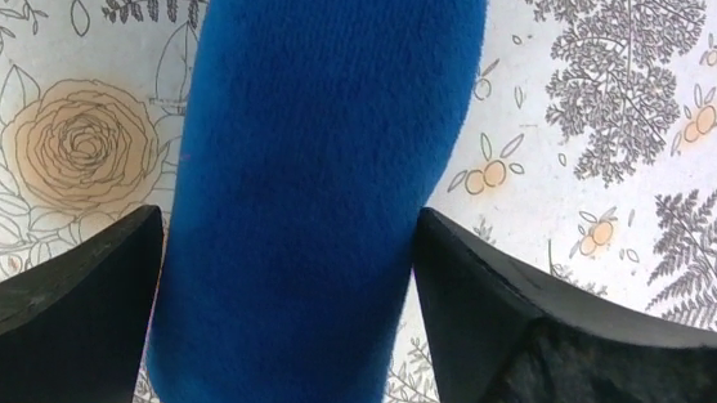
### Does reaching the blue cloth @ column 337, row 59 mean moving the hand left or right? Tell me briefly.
Going by the photo, right.

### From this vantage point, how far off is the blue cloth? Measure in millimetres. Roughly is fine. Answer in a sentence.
It's 106 millimetres away.

